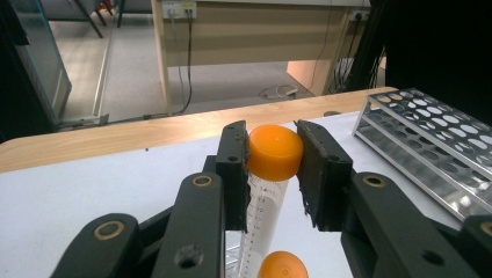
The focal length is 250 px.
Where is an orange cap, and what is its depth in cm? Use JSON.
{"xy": [275, 143], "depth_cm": 10.1}
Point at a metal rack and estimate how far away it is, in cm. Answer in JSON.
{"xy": [433, 141], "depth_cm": 29.1}
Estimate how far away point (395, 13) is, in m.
1.271
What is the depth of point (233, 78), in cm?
217.1
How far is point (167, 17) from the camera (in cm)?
128.7
